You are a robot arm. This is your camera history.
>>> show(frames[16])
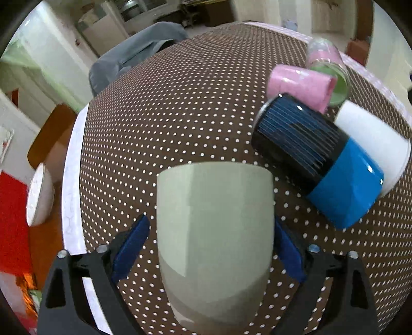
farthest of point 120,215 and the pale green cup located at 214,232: Point 120,215.
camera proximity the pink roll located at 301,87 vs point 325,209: Point 325,209.
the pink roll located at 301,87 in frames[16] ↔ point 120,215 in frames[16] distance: 23 cm.
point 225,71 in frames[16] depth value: 22 cm.
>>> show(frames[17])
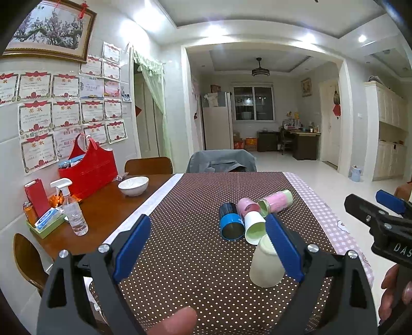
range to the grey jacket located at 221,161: 116 cm.
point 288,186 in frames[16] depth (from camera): 12 cm.
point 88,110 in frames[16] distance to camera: 33 cm.
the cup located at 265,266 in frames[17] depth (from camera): 23 cm.
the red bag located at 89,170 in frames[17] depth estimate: 74 cm.
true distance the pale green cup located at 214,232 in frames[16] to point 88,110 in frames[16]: 47 cm.
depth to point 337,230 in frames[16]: 10 cm.
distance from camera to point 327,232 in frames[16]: 10 cm.
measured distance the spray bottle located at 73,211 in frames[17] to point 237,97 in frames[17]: 474 cm.
